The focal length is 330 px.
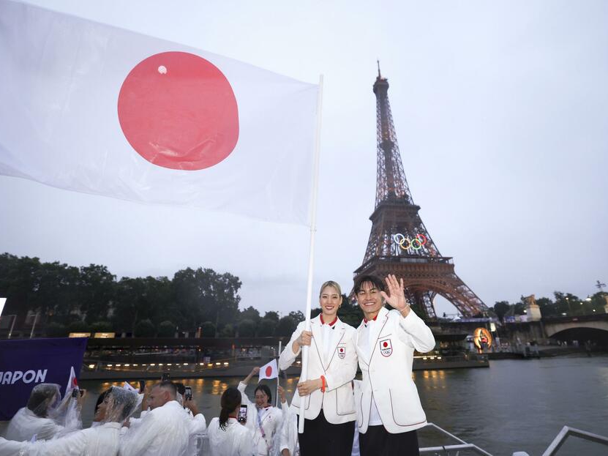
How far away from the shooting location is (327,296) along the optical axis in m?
3.43

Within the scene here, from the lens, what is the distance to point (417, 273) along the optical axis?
47546mm

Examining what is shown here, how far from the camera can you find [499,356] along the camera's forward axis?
44.0m

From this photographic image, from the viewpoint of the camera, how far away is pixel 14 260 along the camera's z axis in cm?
5106

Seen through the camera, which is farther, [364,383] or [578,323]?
[578,323]

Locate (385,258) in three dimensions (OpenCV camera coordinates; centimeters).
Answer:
(1213, 454, 4747)

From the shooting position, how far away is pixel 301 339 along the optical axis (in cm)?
313

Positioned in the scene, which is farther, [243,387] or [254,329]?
[254,329]

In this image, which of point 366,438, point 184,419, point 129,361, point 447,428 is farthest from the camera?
point 129,361

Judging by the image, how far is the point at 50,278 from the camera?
48.6m

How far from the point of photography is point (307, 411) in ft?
10.2

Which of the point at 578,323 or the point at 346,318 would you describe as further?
the point at 578,323

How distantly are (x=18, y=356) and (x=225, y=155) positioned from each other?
3732 millimetres

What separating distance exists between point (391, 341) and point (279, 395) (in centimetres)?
345

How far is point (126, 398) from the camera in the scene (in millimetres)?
3298

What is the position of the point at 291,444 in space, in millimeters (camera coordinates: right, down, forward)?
(-167, 3060, 4595)

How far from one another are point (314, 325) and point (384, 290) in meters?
0.83

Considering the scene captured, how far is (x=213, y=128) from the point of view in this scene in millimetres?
4327

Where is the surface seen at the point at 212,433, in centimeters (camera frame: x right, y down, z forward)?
(-117, 265, 422)

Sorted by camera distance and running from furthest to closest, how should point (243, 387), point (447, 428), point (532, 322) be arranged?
point (532, 322), point (447, 428), point (243, 387)

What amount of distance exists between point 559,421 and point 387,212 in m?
40.9

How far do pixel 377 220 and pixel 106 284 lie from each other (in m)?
44.1

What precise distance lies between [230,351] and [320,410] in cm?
3704
